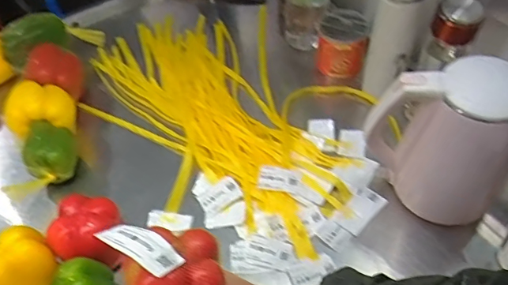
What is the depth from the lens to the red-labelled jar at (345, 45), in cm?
85.3
